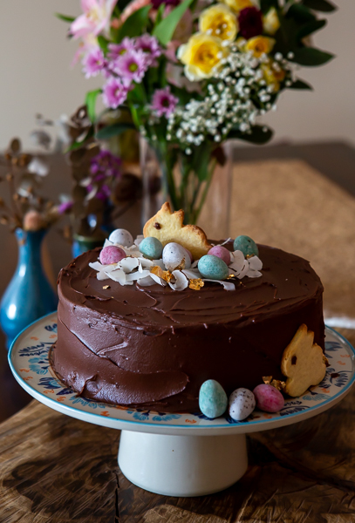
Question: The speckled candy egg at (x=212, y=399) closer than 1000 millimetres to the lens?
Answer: yes

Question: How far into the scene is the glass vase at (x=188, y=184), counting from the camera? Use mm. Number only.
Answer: 1035

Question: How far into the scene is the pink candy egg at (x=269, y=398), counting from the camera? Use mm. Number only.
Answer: 679

